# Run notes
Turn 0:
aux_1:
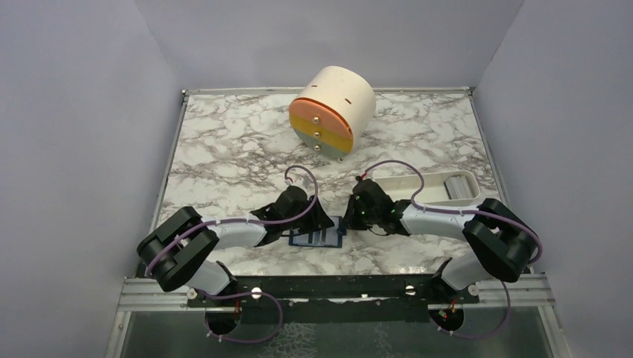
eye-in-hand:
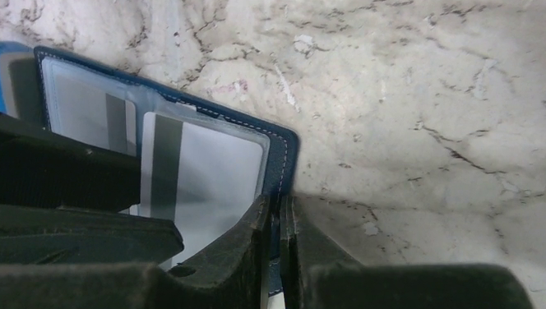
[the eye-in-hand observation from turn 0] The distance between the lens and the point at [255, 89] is 143 millimeters.
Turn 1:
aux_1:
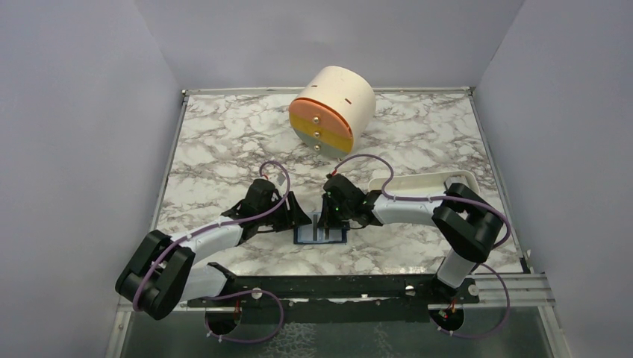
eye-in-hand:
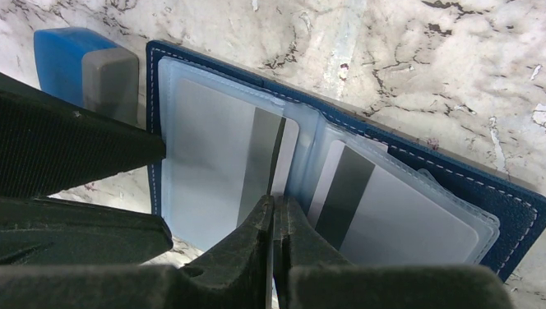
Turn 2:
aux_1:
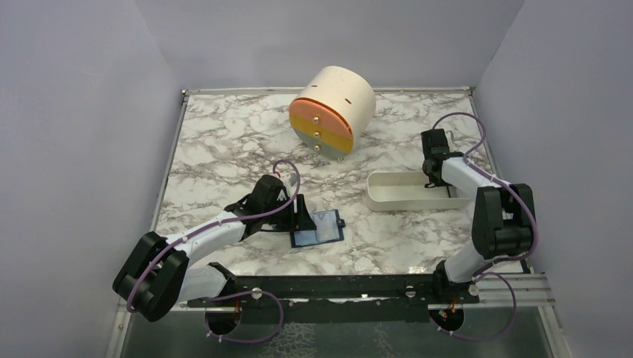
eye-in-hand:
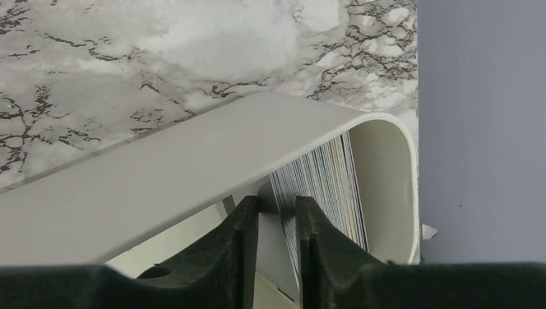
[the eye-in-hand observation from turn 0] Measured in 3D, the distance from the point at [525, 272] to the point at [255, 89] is 115 millimeters.
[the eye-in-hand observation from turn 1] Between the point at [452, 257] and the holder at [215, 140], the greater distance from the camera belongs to the holder at [215, 140].
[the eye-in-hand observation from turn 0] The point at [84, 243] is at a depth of 125 millimeters.
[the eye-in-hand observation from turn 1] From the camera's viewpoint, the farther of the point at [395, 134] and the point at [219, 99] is the point at [219, 99].
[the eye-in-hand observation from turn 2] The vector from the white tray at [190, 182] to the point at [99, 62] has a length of 69 millimeters.
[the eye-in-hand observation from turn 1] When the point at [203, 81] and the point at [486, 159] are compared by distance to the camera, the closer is the point at [486, 159].
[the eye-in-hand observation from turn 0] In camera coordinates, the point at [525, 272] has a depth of 111 millimeters.
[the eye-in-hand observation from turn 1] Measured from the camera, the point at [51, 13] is 193 millimeters away.
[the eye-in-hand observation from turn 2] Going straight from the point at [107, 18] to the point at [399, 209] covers 154 millimeters.
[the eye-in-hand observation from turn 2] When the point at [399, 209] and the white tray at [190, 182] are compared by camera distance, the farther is the point at [399, 209].
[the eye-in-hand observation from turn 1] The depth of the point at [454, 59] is 100 millimeters.
